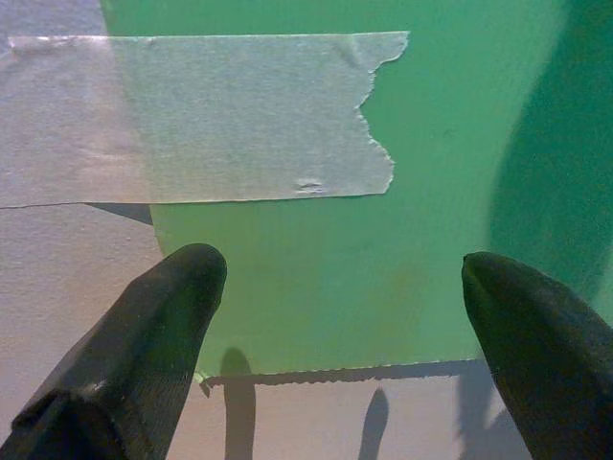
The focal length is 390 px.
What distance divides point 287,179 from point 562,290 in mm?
85

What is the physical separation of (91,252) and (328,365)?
0.114 metres

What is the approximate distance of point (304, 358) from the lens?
7.16 inches

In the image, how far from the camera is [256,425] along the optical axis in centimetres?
21.5

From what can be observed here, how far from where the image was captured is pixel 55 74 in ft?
0.358

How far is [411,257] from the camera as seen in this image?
158 mm

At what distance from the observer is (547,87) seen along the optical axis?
0.406 feet

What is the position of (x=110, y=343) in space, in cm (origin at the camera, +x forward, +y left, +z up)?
(6.0, 3.1, -1.8)

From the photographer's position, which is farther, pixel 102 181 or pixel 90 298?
pixel 90 298

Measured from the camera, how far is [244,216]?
0.139 metres

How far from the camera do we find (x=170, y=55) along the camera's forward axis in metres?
0.106

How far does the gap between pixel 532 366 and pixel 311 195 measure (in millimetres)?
85

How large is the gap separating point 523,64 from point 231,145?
93 mm

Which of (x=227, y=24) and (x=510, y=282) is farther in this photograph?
(x=227, y=24)

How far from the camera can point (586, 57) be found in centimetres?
11.9

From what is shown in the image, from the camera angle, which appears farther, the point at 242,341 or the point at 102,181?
the point at 242,341

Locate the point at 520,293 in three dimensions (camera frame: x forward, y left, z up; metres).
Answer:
(0.076, -0.041, -0.013)

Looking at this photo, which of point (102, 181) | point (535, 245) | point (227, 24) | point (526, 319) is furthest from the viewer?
point (535, 245)

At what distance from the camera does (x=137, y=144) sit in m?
0.120

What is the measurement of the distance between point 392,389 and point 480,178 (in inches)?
4.91

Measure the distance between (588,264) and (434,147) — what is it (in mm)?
95

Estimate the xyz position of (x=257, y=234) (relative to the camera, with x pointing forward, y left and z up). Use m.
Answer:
(0.144, 0.019, -0.002)

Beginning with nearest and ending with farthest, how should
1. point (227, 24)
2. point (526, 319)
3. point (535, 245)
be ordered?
1. point (526, 319)
2. point (227, 24)
3. point (535, 245)
